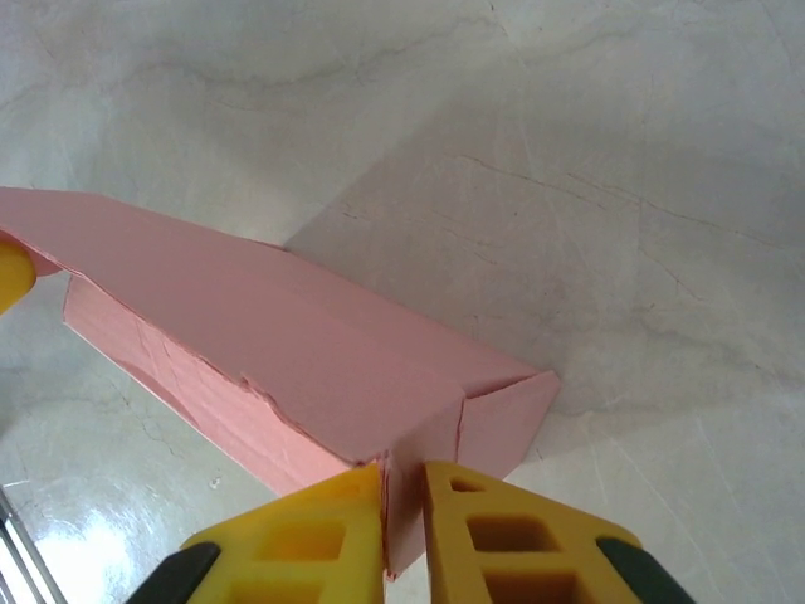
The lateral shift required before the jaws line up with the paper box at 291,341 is 26 millimetres left.
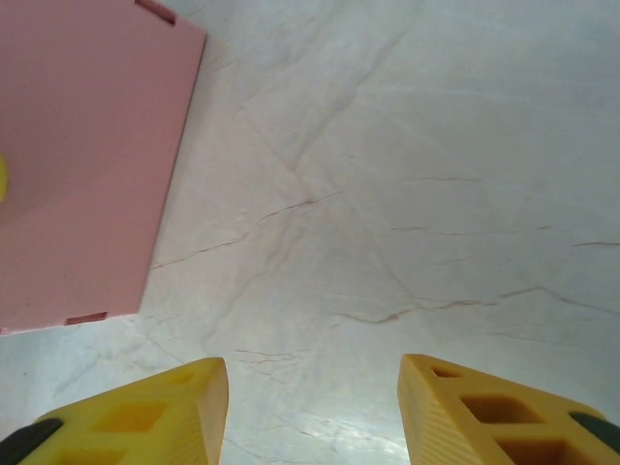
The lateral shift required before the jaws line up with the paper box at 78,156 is 96 millimetres left.
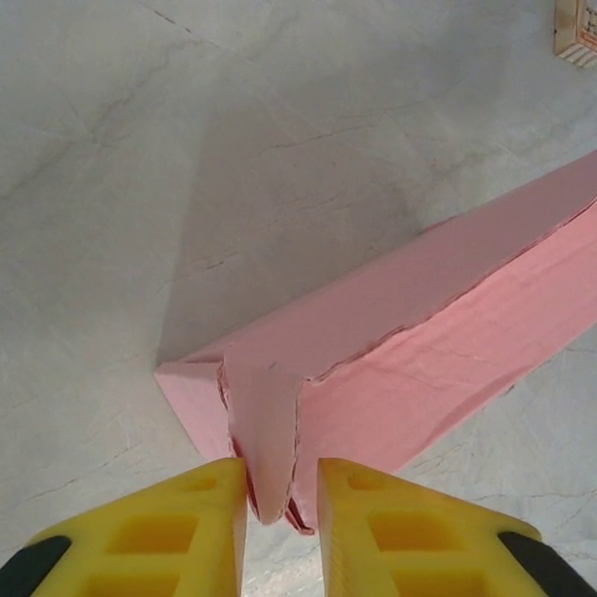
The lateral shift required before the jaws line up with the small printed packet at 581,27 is 191 millimetres right.
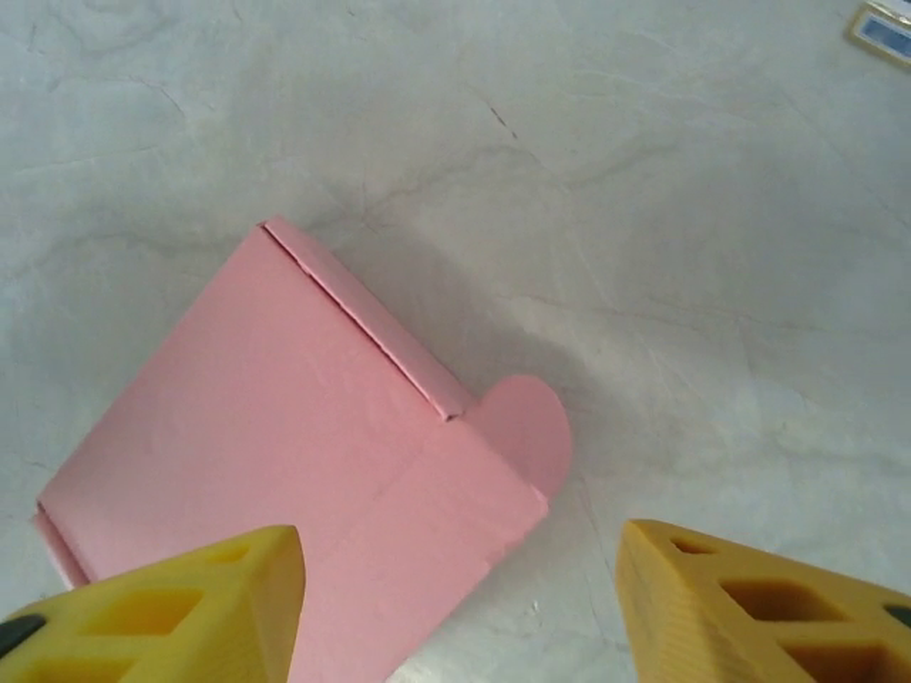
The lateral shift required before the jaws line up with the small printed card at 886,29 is 135 millimetres right.
